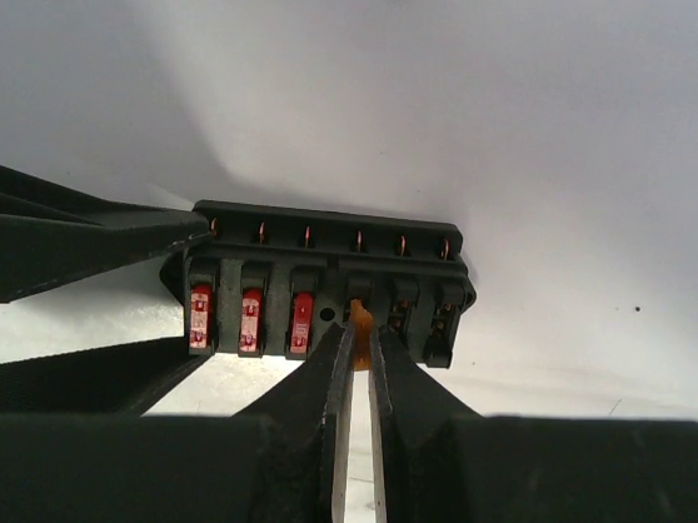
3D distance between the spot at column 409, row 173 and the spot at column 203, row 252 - 7 cm.
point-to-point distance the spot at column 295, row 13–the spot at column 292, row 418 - 12 cm.
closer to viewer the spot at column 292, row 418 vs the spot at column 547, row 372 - The spot at column 292, row 418.
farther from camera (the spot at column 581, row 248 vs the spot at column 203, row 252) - The spot at column 581, row 248.
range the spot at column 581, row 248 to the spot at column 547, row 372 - 6 cm.
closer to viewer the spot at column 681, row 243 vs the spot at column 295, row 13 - The spot at column 295, row 13.
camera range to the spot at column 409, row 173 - 17 cm.
